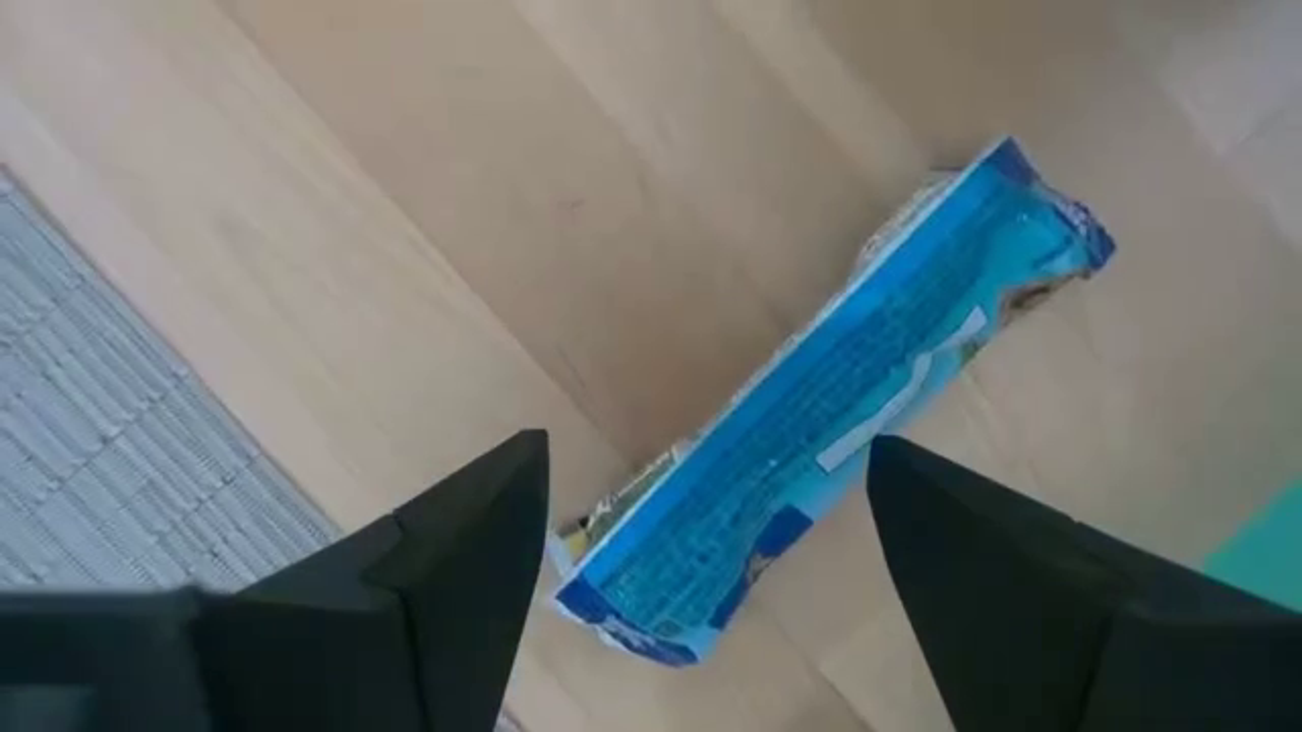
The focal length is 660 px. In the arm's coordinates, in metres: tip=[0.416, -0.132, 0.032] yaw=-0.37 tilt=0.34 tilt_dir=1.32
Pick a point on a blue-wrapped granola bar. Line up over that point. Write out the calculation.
Blue-wrapped granola bar: pixel (835, 407)
Where the gripper would land: (711, 472)
Offset right in the image ~ 0.021 m
Offset up in the image ~ 0.010 m
Image right, in the arm's axes = (cos(yaw), sin(yaw)) = (cos(-0.37), sin(-0.37)) = (0.932, -0.362)
Image up, in the arm's axes = (-sin(yaw), cos(yaw)) = (0.362, 0.932)
Move = offset right * image right + offset up * image up = 0.021 * (0.932, -0.362) + 0.010 * (0.362, 0.932) = (0.023, 0.002) m
New position = tip + move = (0.416, -0.132) + (0.023, 0.002) = (0.439, -0.130) m
Length of the move = sqrt(0.023**2 + 0.002**2) = 0.023 m
Lined up before moving (within 0.02 m)? 0.023 >= 0.02, so no
